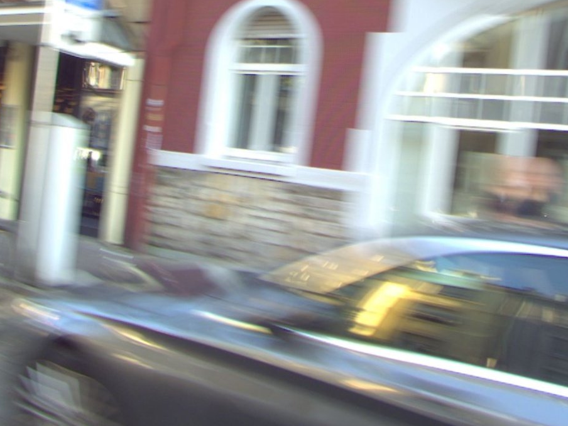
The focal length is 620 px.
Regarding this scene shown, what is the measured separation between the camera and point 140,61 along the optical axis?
29.2ft

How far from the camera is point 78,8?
610 cm

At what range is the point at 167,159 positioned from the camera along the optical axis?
338 inches

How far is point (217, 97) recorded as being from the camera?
8.31 metres

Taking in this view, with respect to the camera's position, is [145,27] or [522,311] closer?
[522,311]

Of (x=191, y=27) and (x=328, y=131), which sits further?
(x=191, y=27)

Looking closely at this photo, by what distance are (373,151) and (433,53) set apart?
1.25 metres

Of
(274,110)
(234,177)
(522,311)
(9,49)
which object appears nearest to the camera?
(522,311)

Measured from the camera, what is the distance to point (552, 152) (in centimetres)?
1818

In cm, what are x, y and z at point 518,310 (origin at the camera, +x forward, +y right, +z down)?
(335, 121, 49)

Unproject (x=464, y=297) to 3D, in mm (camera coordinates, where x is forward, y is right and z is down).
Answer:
(3372, 944, 423)

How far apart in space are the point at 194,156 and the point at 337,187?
2141 mm

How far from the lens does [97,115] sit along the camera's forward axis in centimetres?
3652

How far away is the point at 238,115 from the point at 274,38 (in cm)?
125

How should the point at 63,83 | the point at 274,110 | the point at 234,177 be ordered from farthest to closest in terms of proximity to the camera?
the point at 63,83 > the point at 274,110 > the point at 234,177

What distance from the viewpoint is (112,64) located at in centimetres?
873

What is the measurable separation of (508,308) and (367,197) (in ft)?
13.1

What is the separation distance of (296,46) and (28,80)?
5.01 meters

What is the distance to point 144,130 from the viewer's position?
8.80 m

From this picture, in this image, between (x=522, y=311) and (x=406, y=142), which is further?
(x=406, y=142)

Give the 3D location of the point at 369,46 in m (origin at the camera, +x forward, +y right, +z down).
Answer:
(7.28, 1.00, -1.88)

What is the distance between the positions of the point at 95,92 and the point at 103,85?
2.50m

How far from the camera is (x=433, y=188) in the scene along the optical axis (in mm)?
6954
